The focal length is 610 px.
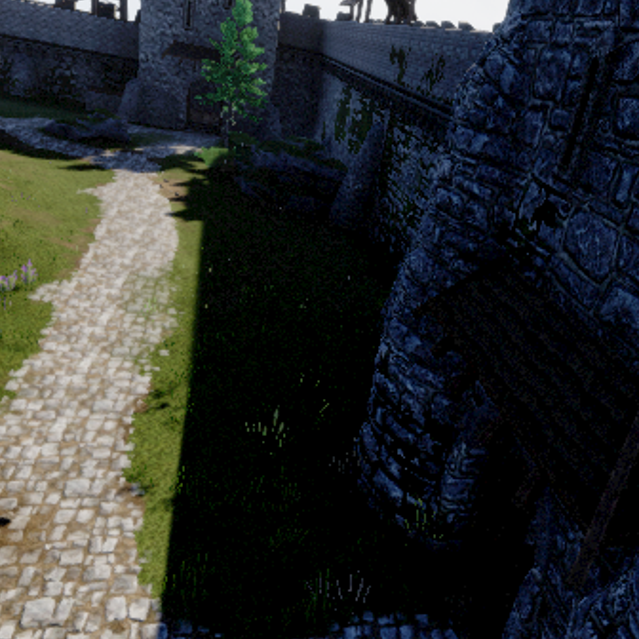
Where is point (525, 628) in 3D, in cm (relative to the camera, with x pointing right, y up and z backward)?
(306, -449, -867)

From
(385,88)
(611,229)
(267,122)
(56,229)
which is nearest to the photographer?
(611,229)

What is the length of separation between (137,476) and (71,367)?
4597 mm

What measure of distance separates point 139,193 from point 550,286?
2691 centimetres

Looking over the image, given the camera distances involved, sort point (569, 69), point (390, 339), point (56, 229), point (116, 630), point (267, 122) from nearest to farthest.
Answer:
point (569, 69)
point (116, 630)
point (390, 339)
point (56, 229)
point (267, 122)

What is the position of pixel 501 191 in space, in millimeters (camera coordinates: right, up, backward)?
(3324, 2338, -10516)

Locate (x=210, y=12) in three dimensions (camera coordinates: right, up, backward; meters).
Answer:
(-7.83, 23.36, -47.16)

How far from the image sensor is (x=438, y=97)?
21663 mm

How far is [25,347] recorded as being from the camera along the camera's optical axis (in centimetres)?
1715

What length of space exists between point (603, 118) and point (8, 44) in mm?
53580

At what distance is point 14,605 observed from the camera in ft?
34.0

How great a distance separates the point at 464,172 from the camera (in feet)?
36.2

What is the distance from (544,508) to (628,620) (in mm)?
2534

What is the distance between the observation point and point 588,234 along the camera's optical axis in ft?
25.8

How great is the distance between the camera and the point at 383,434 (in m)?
13.2

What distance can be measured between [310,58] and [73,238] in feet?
113

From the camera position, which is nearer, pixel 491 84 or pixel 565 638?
pixel 565 638

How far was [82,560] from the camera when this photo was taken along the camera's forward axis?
11.2 m

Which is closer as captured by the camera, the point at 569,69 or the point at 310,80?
the point at 569,69

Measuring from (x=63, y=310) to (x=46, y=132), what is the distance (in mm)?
23932

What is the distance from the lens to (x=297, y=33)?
166ft

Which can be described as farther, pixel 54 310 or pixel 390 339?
pixel 54 310

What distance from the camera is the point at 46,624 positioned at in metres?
10.1
